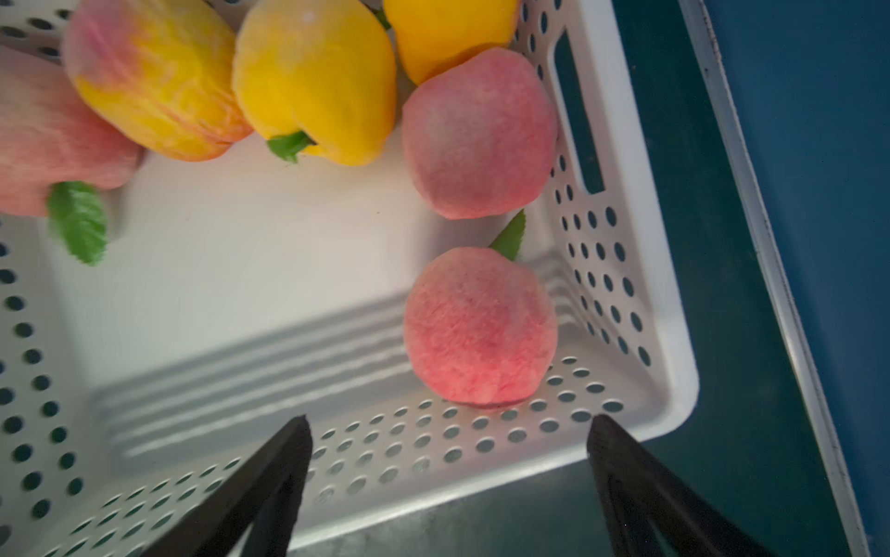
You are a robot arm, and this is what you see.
position of the pink peach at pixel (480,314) wrt camera, x right, y down, z forward, units inches?
Answer:
(0.6, 0.8, 5.3)
